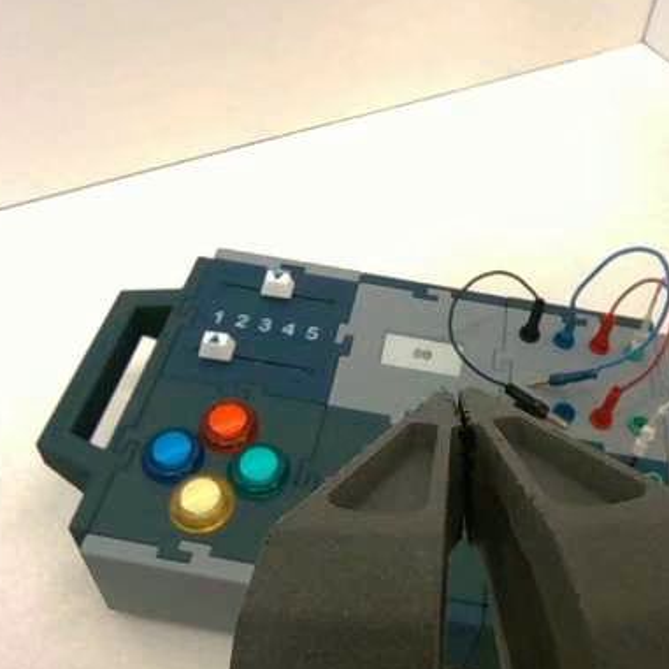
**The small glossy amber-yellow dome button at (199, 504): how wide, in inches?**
Close to 1.2 in.

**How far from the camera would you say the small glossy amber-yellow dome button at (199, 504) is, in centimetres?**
38.2 cm, roughly.

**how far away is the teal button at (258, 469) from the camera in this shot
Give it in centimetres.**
Close to 39.9 cm.

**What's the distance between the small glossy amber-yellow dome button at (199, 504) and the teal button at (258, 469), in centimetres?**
Roughly 3.5 cm.

